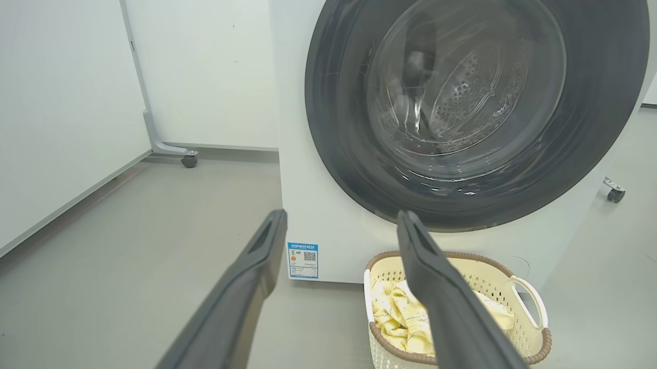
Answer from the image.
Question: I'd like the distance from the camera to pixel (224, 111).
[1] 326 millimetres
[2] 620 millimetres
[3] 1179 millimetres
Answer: [3] 1179 millimetres

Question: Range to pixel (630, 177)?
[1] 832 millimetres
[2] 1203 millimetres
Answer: [2] 1203 millimetres

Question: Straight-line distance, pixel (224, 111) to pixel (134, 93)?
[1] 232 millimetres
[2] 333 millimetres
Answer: [2] 333 millimetres

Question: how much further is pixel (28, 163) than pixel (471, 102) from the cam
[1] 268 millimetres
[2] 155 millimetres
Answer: [1] 268 millimetres

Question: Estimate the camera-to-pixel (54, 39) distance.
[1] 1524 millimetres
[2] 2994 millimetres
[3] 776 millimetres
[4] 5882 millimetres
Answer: [3] 776 millimetres

